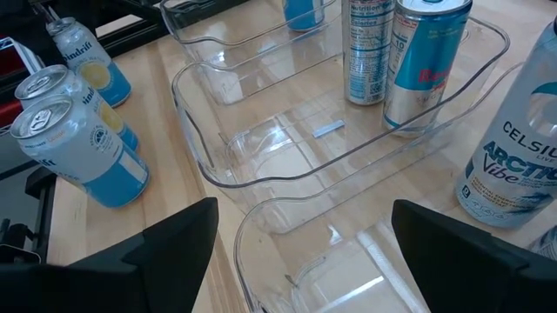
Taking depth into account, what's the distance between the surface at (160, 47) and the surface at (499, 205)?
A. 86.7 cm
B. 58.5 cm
B.

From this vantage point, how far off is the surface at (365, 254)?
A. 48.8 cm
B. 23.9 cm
B.

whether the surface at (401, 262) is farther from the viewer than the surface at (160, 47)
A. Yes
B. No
B.

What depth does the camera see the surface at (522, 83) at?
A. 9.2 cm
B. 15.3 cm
B.

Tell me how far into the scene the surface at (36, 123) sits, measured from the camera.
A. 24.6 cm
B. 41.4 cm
A.

